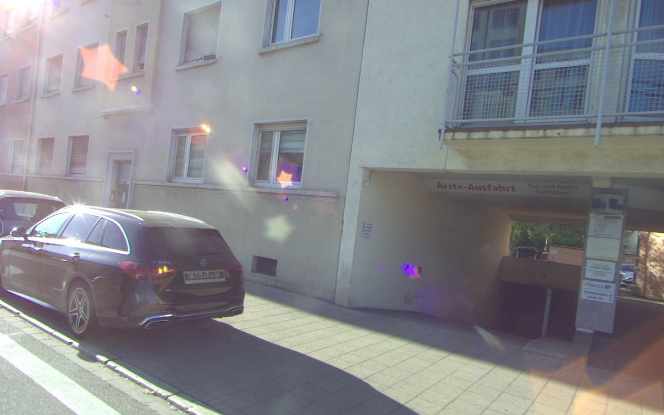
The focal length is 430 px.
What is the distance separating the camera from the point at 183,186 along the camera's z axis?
1129 centimetres

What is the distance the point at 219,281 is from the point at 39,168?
16.4 m

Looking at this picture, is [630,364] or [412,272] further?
[412,272]

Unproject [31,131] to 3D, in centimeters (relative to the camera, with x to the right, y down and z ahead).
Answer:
(-1244, -303, 1779)

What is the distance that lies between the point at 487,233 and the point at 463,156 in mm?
8500

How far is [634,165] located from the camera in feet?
19.0

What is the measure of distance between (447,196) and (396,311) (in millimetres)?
3551

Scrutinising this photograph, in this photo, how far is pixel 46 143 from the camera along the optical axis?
17286mm

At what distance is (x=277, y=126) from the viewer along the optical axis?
9760 millimetres

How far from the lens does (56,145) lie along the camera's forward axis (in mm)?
16259

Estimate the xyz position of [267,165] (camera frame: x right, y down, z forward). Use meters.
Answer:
(-1.54, -0.94, 10.20)

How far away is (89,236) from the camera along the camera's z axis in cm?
503

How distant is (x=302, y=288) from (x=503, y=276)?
10845mm

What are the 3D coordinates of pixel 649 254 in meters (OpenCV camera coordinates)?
(12.09, 1.72, 16.30)

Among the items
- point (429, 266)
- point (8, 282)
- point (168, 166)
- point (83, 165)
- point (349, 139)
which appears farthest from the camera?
point (83, 165)

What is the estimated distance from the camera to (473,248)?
44.8 feet

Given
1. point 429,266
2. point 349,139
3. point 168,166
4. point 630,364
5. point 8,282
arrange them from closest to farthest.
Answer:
point 630,364
point 8,282
point 349,139
point 429,266
point 168,166

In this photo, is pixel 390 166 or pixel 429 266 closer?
pixel 390 166

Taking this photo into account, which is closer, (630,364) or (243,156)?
(630,364)

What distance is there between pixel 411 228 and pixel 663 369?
5.21m

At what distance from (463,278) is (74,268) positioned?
431 inches

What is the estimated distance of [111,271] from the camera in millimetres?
4515

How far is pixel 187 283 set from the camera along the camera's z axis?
15.5ft
